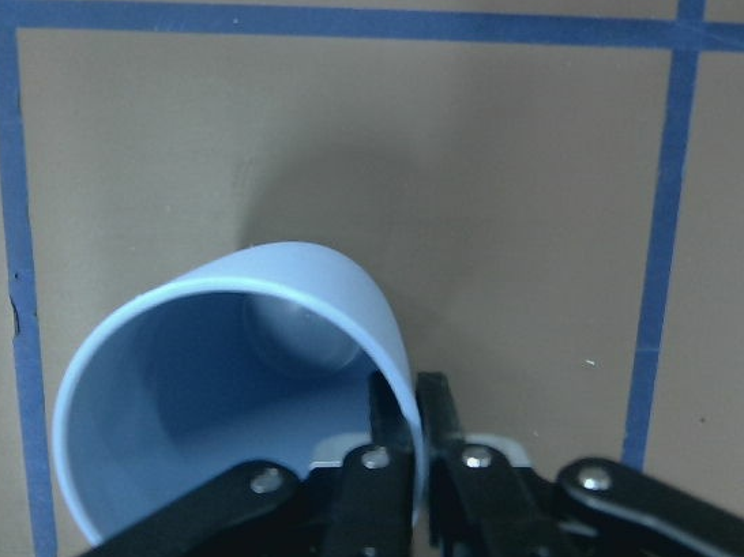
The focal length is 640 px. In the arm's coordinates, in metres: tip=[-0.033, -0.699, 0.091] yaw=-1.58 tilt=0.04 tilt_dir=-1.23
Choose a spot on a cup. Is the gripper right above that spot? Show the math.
Cup: at (241, 361)
Spot straight below the gripper: (410, 412)
Gap right in the image ~ -0.054 m
Gap up in the image ~ -0.009 m, after correcting for the viewing angle (in raw pixels, the point is above the landing spot)
Image right, in the arm's axes = (cos(yaw), sin(yaw)) = (cos(-1.58), sin(-1.58)) = (-0.009, -1.000)
Image up, in the arm's axes = (-sin(yaw), cos(yaw)) = (1.000, -0.009)
Move = gap right * image right + gap up * image up = -0.054 * (-0.009, -1.000) + (-0.009) * (1.000, -0.009) = (-0.009, 0.054) m
New position = tip + move = (-0.033, -0.699) + (-0.009, 0.054) = (-0.042, -0.645) m
Length of the move = sqrt((-0.009)**2 + 0.054**2) = 0.055 m
Lined up (within 0.02 m)? 0.055 >= 0.02, so no
